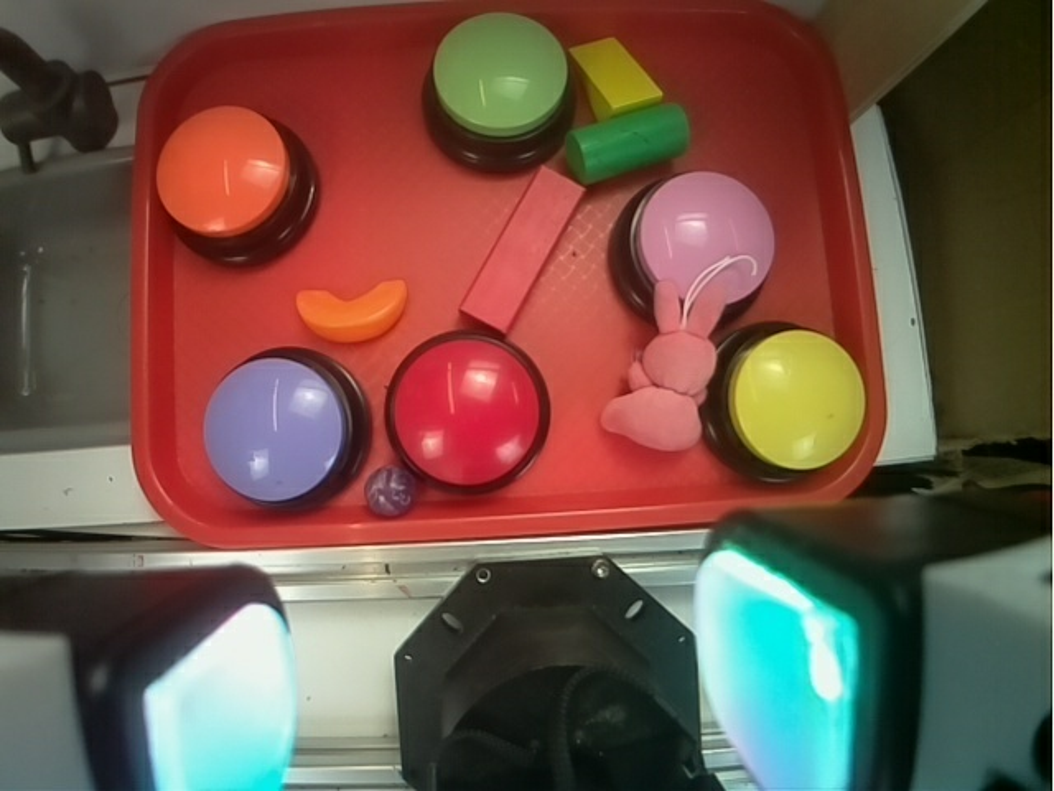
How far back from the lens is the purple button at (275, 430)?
~25.8 cm.
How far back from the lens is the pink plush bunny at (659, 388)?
~26.9 cm.
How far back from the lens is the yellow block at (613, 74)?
~29.1 cm.
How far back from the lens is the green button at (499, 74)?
~27.9 cm.
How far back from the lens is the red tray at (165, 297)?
~29.4 cm.
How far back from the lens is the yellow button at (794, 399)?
~26.6 cm.
